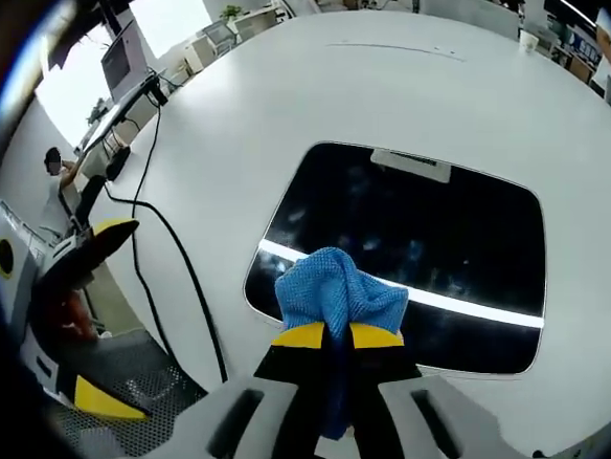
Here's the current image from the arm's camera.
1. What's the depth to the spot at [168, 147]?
Depth: 324 mm.
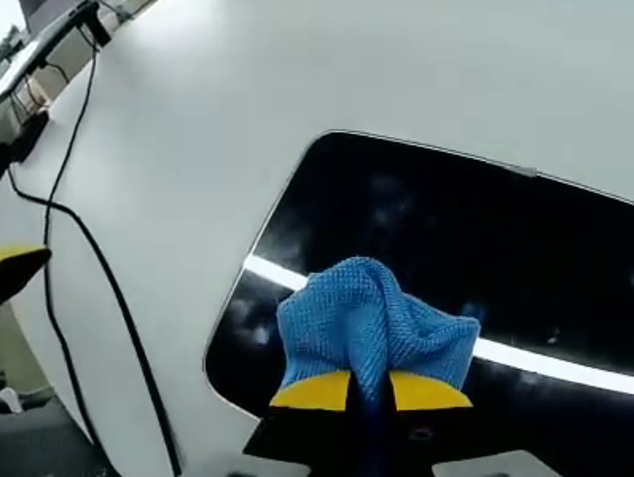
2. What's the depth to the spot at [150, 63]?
Depth: 352 mm.
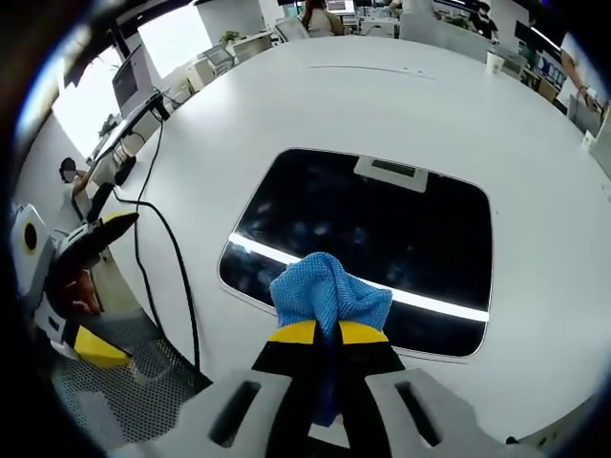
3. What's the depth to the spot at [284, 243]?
Depth: 166 mm.
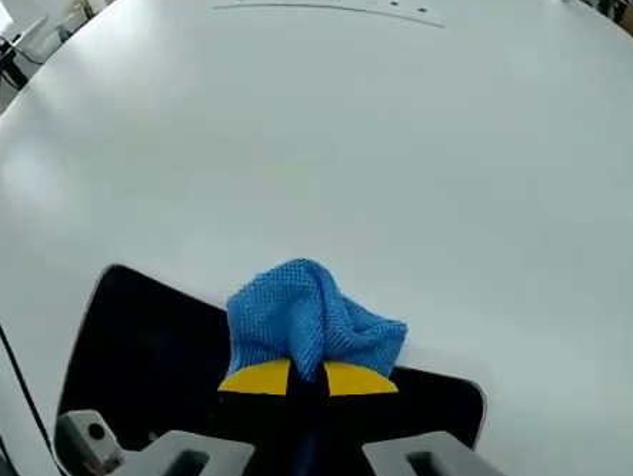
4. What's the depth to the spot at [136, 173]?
Depth: 190 mm.
